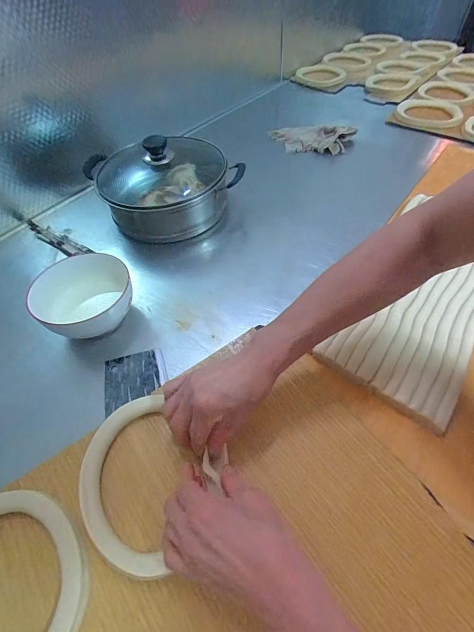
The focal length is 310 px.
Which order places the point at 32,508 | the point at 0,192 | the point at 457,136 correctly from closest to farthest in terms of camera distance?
the point at 32,508, the point at 0,192, the point at 457,136

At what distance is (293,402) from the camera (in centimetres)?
38.1

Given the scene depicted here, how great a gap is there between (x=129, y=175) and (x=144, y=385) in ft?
1.665

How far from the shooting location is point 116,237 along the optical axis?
0.626 meters

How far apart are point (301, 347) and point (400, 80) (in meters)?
1.295

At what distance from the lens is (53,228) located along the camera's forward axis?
2.106ft

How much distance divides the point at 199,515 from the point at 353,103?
1212 millimetres

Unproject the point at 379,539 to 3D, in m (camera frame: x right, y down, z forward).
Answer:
(0.140, 0.220, 0.302)

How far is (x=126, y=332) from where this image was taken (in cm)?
47.8

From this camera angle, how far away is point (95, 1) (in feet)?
1.885

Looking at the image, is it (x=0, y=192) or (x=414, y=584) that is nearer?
(x=414, y=584)

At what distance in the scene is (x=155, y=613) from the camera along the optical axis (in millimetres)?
271

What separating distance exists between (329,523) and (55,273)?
0.502 metres

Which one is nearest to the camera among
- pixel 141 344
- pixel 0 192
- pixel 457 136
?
pixel 141 344

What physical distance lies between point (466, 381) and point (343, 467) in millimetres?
202

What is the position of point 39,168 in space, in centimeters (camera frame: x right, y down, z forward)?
(-43.5, -32.5, 67.8)

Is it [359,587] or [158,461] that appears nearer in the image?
[359,587]

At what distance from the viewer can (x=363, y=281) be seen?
303 mm

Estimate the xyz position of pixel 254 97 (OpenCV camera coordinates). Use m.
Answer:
(0.063, -0.772, 1.085)

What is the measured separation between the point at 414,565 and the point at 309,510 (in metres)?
0.104

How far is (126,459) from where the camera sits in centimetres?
34.5

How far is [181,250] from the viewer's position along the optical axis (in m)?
0.589

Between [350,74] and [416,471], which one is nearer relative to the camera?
[416,471]
